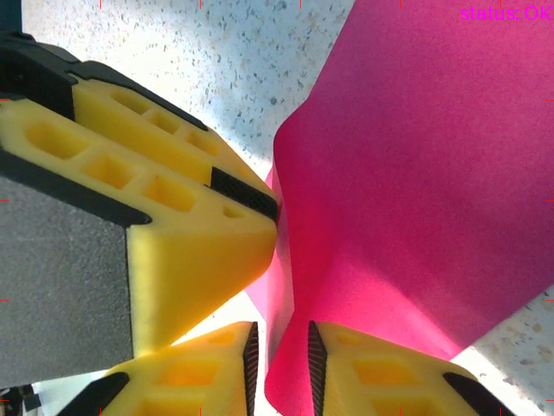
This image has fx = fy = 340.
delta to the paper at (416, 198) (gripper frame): Right: 4.1 centimetres / up: 3.0 centimetres / forward: 2.6 centimetres
